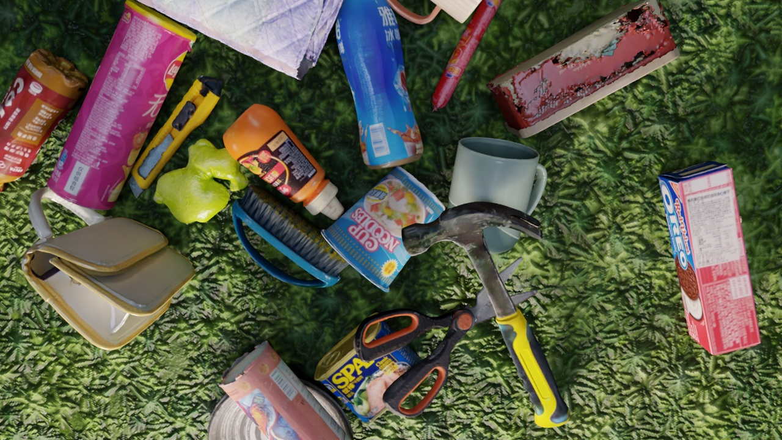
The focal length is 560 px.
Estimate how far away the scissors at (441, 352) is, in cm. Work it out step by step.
Opposite edges: (354, 347), (494, 314)
Actual span across the line of sight ~ 16.2 cm
Span in the image = sqrt((494 - 354)**2 + (347 - 314)**2) = 144 px
Depth = focal length * actual span / span in the image = 560 * 16.2 / 144 = 63.0 cm
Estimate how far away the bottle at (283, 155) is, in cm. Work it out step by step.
Opposite edges: (238, 117), (339, 217)
Actual span across the line of sight ~ 15.3 cm
Span in the image = sqrt((339 - 238)**2 + (217 - 117)**2) = 142 px
Depth = focal length * actual span / span in the image = 560 * 15.3 / 142 = 60.3 cm
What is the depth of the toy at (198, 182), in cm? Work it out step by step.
Opposite edges: (172, 214), (230, 155)
Actual span across the line of sight ~ 9.2 cm
Span in the image = sqrt((230 - 172)**2 + (214 - 155)**2) = 83 px
Depth = focal length * actual span / span in the image = 560 * 9.2 / 83 = 62.1 cm
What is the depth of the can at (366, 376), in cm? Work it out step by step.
Opposite edges: (389, 327), (331, 392)
Actual span across the line of sight ~ 10.2 cm
Span in the image = sqrt((389 - 331)**2 + (392 - 327)**2) = 87 px
Depth = focal length * actual span / span in the image = 560 * 10.2 / 87 = 65.7 cm
